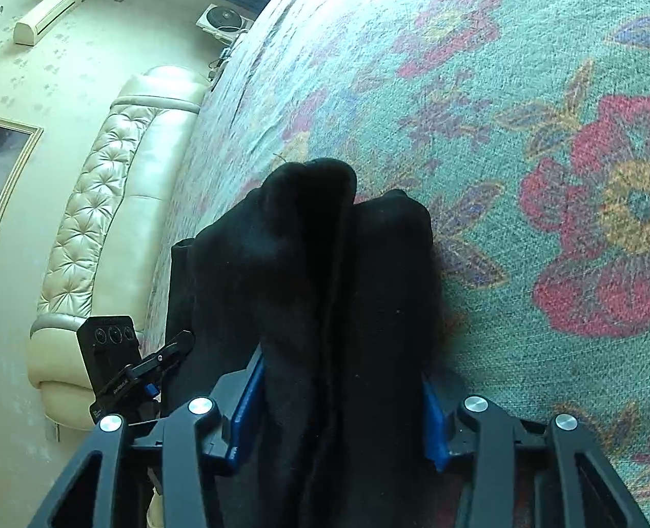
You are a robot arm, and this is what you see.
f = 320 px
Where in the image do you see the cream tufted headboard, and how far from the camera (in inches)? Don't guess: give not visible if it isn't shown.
column 104, row 221, 49 inches

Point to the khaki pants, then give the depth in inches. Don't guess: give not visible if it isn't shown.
not visible

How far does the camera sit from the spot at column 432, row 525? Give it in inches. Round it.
3

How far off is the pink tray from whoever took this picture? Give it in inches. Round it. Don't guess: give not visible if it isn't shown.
not visible

